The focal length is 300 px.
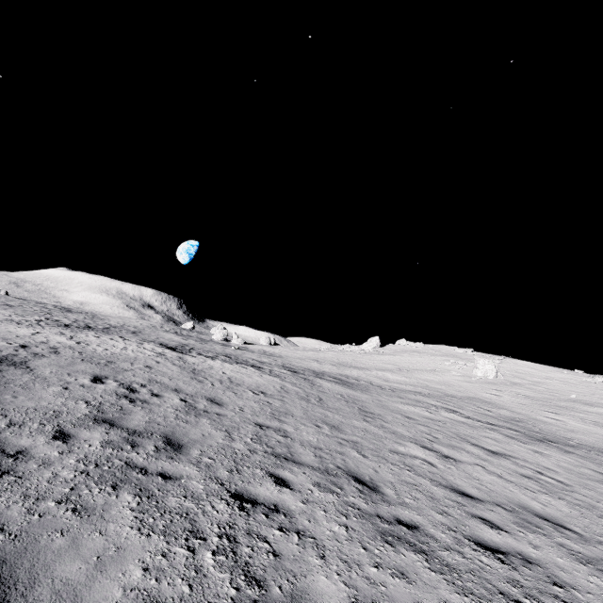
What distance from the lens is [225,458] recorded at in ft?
20.3

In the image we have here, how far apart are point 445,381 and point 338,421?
93.0 feet

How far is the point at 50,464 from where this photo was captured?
4574mm

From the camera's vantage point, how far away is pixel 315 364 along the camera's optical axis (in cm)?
3884

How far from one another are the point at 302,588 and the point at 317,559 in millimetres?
551

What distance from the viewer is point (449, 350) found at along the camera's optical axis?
180 feet

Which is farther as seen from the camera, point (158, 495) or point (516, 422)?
point (516, 422)

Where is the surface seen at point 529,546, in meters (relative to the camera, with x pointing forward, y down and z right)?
(5.29, 4.31, 4.01)

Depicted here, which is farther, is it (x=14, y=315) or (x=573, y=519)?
(x=14, y=315)

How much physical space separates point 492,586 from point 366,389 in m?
18.0

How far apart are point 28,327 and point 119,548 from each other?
21.8 meters

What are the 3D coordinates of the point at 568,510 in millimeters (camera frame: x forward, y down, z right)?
(7336, 5078, 6499)

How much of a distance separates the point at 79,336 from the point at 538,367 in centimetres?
5536

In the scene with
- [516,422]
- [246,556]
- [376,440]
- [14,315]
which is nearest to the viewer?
[246,556]

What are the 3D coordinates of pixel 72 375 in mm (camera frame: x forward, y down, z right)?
(9875, 2422, -7514)

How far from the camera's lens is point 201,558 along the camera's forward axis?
135 inches

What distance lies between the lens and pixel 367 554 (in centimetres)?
414

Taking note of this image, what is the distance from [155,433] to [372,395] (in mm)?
15532

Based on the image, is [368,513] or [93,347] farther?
[93,347]

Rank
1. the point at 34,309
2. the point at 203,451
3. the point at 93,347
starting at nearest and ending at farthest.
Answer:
the point at 203,451 < the point at 93,347 < the point at 34,309

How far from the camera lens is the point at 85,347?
52.1ft

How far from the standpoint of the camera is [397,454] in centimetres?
890

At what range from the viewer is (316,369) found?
1229 inches
